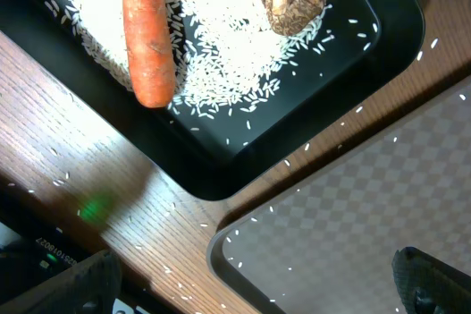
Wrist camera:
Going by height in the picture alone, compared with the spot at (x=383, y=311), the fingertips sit higher.
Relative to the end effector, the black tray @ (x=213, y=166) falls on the left.
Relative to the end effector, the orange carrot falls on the left.
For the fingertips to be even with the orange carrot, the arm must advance 4.6 inches.
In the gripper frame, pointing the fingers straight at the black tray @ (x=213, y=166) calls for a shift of 1.4 inches left and 1.5 inches down.
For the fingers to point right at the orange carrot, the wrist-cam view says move up.
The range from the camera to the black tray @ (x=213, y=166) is 9.5 inches.
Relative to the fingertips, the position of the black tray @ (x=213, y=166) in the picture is higher.
